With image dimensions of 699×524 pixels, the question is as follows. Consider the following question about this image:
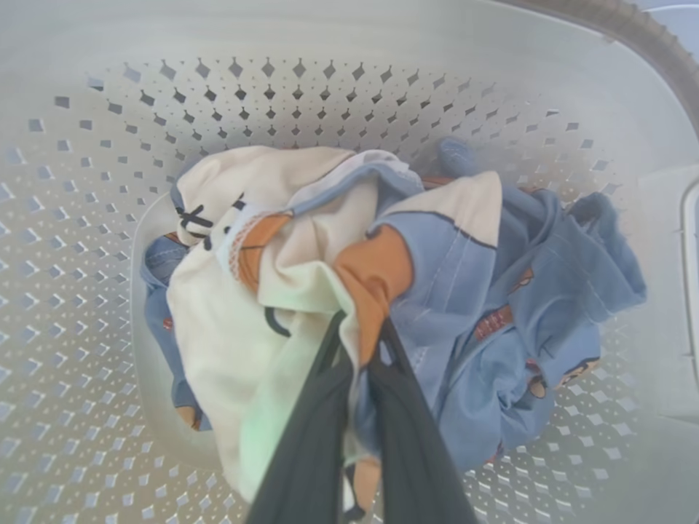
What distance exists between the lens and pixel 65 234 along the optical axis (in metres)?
0.150

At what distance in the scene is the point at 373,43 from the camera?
0.125 meters

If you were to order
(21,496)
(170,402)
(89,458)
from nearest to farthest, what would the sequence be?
1. (21,496)
2. (89,458)
3. (170,402)

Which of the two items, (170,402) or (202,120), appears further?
(170,402)

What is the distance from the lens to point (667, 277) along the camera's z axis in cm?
14.6

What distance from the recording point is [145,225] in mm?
196

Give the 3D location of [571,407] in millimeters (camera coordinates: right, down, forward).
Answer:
(120, 79, 189)

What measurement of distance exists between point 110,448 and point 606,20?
0.883ft

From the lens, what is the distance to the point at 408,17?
12.0 cm

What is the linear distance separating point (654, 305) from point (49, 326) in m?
0.255

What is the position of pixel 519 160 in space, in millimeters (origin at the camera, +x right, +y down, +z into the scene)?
(89, -53, 182)

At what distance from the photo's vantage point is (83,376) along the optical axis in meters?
0.163

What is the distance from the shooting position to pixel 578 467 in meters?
0.172

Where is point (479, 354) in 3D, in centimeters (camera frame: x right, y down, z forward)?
(5.4, 3.9, 14.9)

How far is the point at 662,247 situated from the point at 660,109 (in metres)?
0.058

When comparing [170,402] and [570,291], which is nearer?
[570,291]

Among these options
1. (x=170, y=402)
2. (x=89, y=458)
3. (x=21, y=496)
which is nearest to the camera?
(x=21, y=496)

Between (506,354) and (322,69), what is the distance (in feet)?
0.439

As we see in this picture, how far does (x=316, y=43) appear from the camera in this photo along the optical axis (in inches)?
4.81

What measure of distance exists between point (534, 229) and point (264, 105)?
129mm

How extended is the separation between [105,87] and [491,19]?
13.5 cm

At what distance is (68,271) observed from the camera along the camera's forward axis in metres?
0.155

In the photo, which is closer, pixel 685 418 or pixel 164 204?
pixel 685 418
